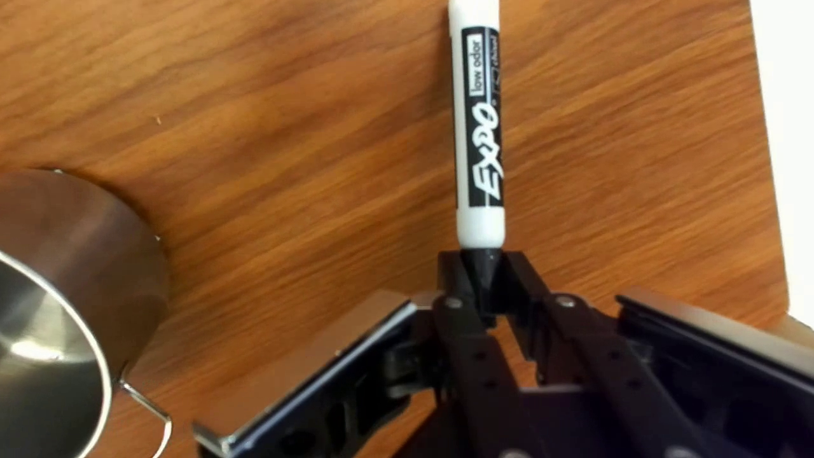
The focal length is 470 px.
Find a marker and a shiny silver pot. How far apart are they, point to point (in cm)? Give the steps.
Marker: pixel (481, 194), depth ≈ 16.3 cm
Shiny silver pot: pixel (83, 266), depth ≈ 14.5 cm
Difference across the image ≈ 12.8 cm
Depth difference = 16.3 - 14.5 = 1.8 cm
Distance = sqrt(difference across the image^2 + depth difference^2) = sqrt(12.8^2 + 1.8^2) = 12.9 cm
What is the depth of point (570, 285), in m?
0.227
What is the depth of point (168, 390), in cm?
21.6
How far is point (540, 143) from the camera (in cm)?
20.0
